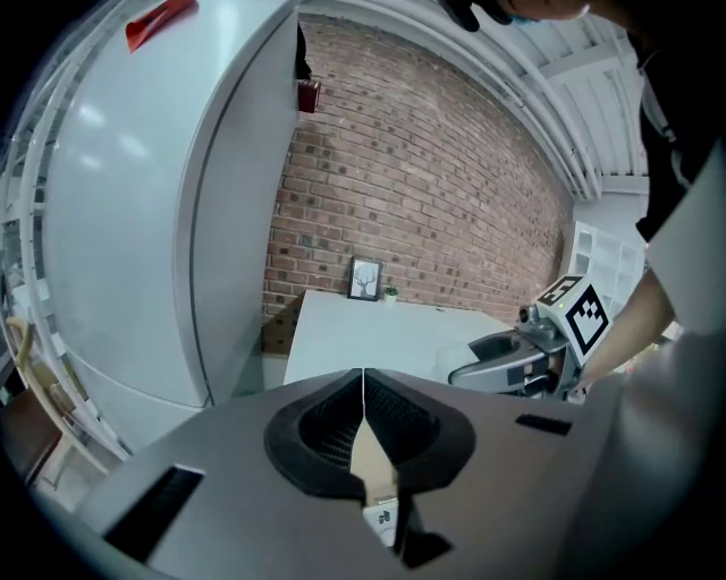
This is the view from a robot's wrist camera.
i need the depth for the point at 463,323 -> Roughly 82.3 centimeters
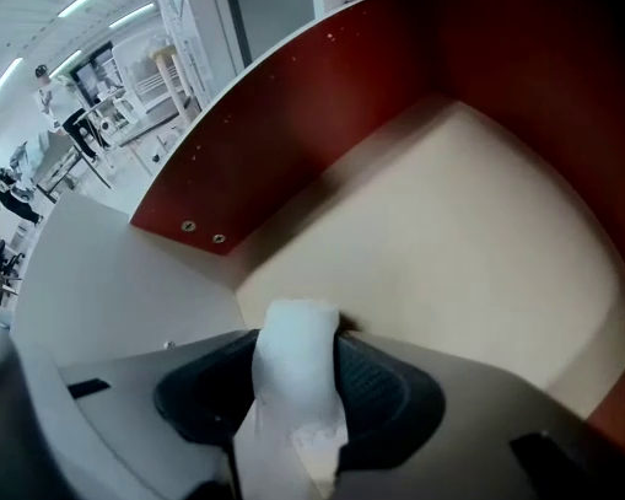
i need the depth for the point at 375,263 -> Roughly 11.8 centimeters
